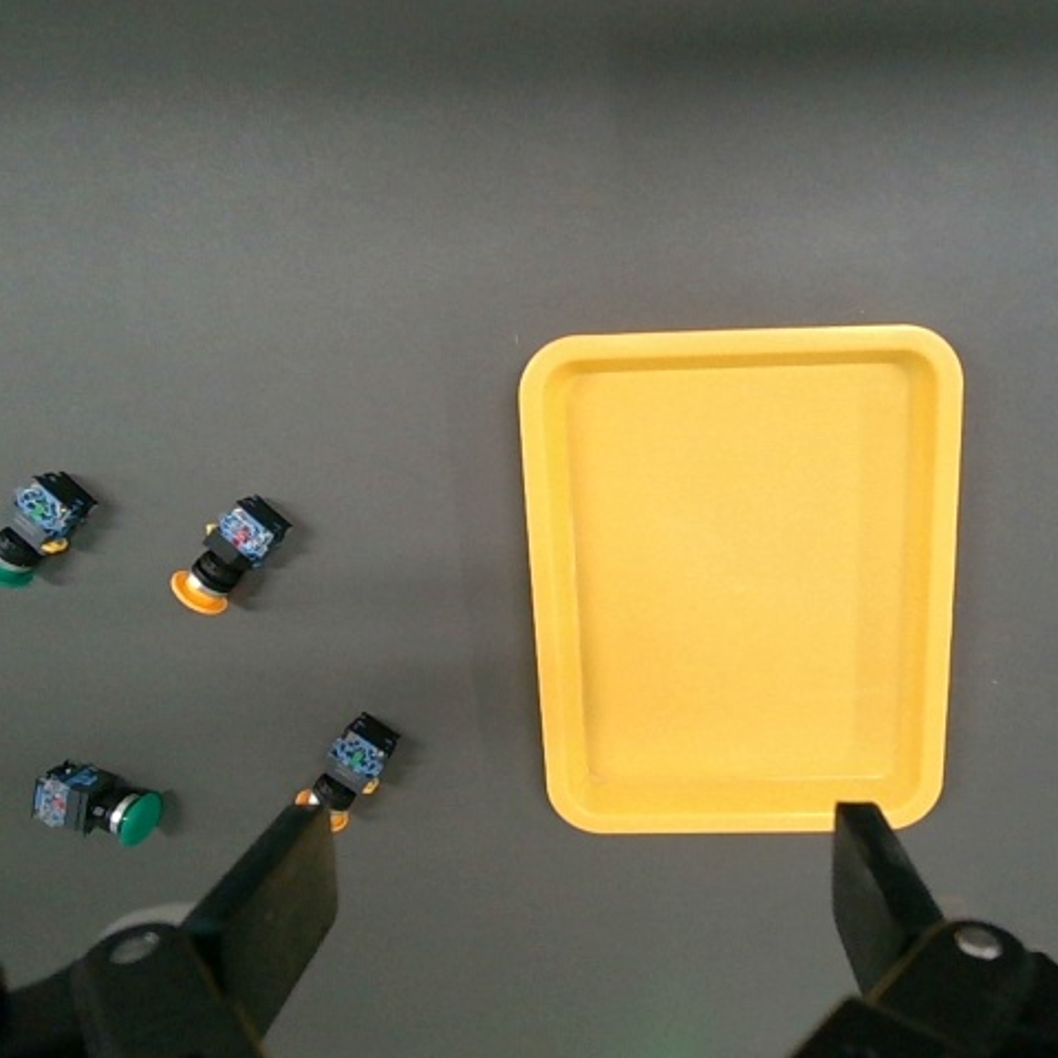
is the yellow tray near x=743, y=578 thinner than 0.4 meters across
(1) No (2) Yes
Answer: (2)
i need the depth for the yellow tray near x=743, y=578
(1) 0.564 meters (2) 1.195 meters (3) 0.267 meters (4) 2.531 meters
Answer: (1)
